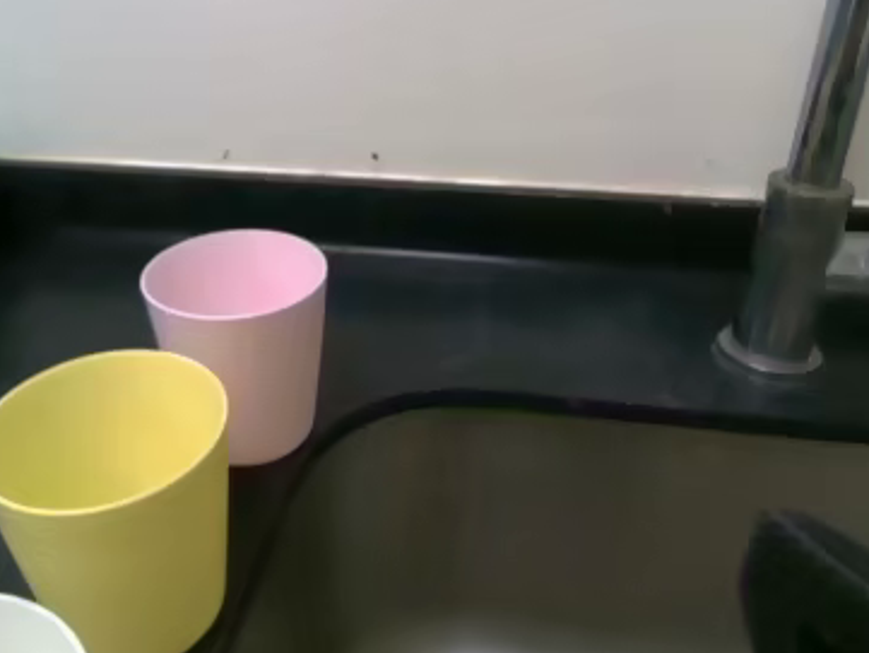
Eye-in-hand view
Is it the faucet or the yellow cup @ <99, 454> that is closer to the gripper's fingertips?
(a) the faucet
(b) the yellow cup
(b) the yellow cup

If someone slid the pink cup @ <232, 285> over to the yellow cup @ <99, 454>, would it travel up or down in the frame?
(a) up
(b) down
(b) down

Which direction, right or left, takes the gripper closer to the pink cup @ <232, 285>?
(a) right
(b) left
(b) left

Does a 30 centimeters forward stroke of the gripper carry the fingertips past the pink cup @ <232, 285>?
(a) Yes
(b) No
(a) Yes

